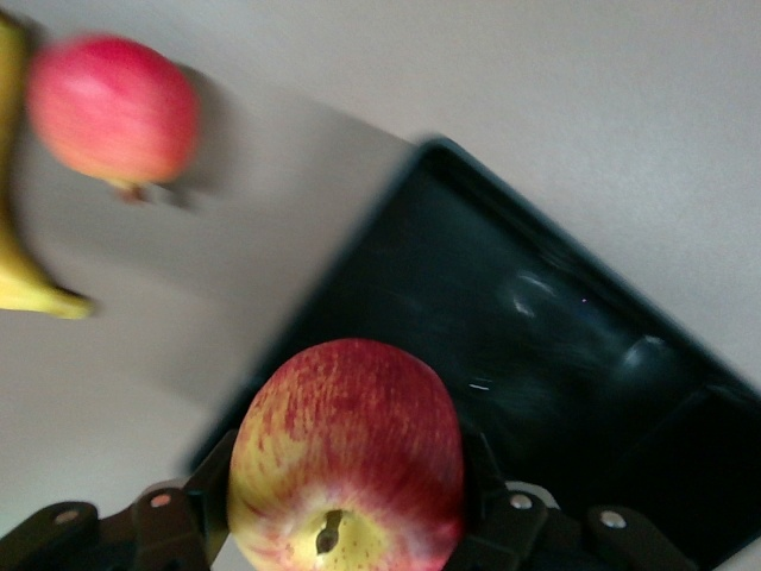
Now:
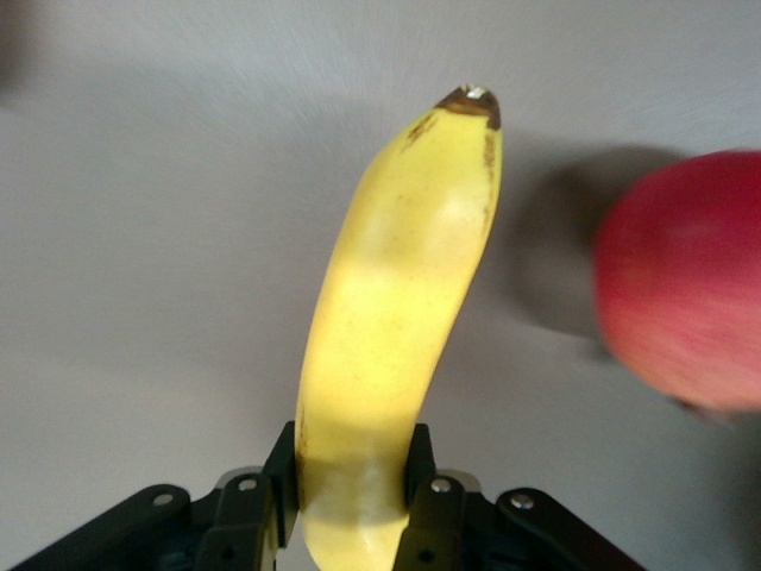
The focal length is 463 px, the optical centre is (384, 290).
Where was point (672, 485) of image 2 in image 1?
[186, 287]
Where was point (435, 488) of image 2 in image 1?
on the gripper
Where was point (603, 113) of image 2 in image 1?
[112, 21]
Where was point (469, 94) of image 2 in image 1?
out of view
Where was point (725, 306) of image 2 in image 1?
[69, 110]
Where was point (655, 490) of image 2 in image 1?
[177, 290]
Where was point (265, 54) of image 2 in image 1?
out of view
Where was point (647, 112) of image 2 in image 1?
[138, 27]
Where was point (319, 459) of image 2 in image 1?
out of view
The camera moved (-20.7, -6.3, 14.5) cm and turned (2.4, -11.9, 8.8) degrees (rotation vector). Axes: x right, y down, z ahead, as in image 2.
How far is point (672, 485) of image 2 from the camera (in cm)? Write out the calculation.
Match in image 1: (186, 287)
Lens distortion: small
Without the rotation = (186, 287) rotated by (-2.4, 11.9, -8.8) degrees = (294, 327)
Disparity in x = 294 − 672 = -378 px
Pixels from centre = 294 − 384 = -90 px
Depth = (focal length × move right − pixels from centre × move ahead) / disparity = (463 × (-20.7) − (-90) × 14.5) / (-378) = (-9584.1 − (-1305)) / (-378) = -8279.1 / (-378) = 21.9 cm
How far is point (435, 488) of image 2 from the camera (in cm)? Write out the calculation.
Match in image 1: it moves with the camera, so can't triangulate
Depth ≈ 11.6 cm
